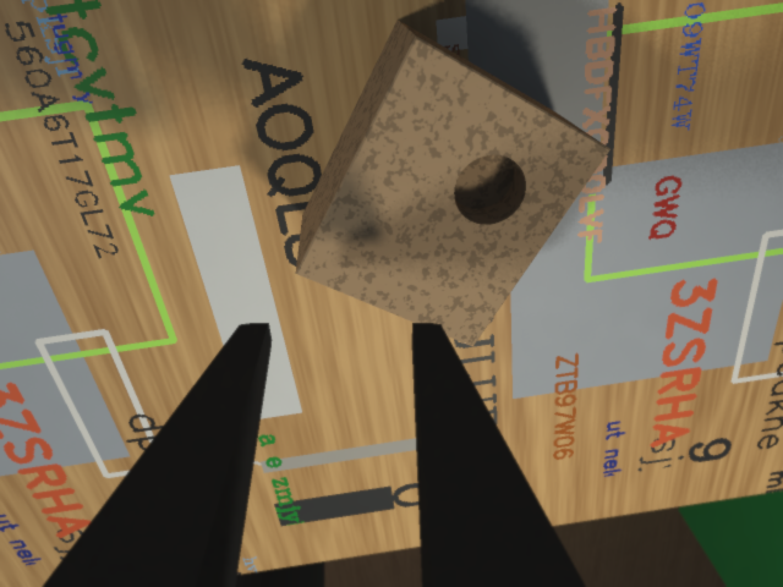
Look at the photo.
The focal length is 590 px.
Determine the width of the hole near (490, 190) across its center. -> 2 centimeters
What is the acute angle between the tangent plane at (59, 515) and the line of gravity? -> 90 degrees
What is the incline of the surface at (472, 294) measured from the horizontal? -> 0 degrees
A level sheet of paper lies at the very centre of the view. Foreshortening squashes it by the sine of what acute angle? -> 60 degrees
